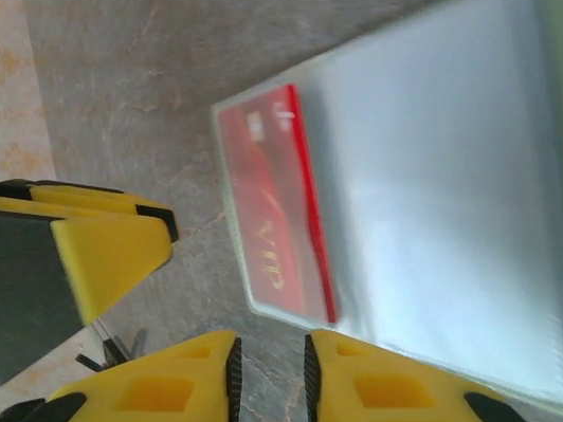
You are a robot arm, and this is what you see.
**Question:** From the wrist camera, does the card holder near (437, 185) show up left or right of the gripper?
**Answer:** right

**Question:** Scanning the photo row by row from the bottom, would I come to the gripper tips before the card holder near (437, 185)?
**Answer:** yes

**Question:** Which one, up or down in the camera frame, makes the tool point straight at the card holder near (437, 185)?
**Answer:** up

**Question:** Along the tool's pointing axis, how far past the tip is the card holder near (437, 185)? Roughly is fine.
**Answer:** 4 centimeters

